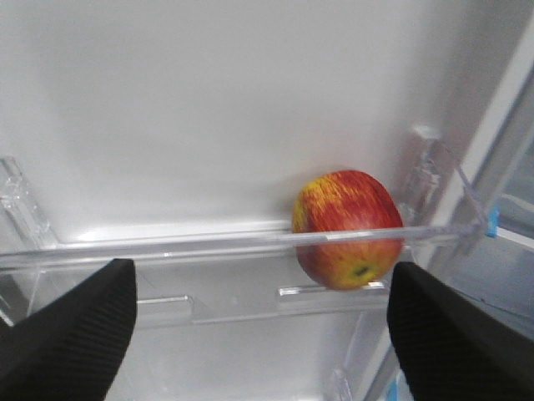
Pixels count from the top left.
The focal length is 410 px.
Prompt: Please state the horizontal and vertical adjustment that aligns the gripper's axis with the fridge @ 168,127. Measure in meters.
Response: It needs 0.059 meters left and 0.016 meters up.

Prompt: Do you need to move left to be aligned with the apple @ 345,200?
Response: Nope

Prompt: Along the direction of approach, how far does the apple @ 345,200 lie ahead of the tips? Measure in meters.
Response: 0.128 meters more.

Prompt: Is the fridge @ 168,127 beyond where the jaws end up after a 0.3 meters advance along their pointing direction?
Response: Nope

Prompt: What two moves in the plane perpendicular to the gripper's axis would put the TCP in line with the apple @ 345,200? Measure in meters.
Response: The gripper should go 0.048 meters right and 0.025 meters down.

